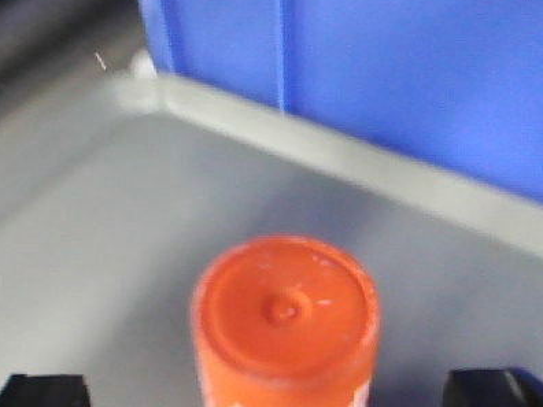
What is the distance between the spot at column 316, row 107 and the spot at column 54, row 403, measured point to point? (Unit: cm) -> 25 centimetres
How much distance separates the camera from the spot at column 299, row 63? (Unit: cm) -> 32 centimetres
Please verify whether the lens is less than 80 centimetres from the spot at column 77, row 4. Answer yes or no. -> yes
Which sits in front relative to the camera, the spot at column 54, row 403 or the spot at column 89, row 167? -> the spot at column 54, row 403
